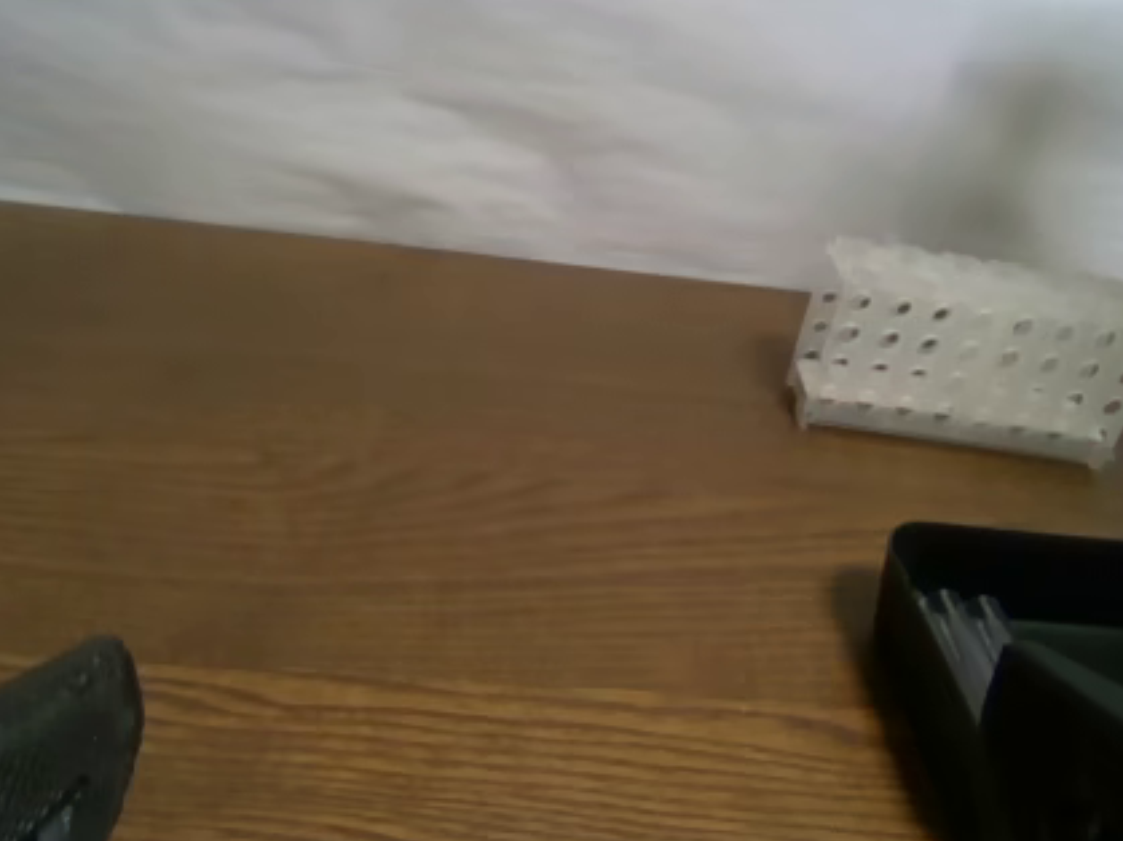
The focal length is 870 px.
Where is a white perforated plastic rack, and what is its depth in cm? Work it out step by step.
Position in the image: (963, 349)
Opposite edges: (971, 443), (997, 262)
Size in pixels = sqrt((997 - 971)^2 + (443 - 262)^2) = 183 px
Real size ≈ 10.2 cm
Depth = focal length * real size / size in pixels = 870 * 10.2 / 183 = 48.5 cm
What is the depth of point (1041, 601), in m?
0.358
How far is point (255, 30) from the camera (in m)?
0.552
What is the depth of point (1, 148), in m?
0.591
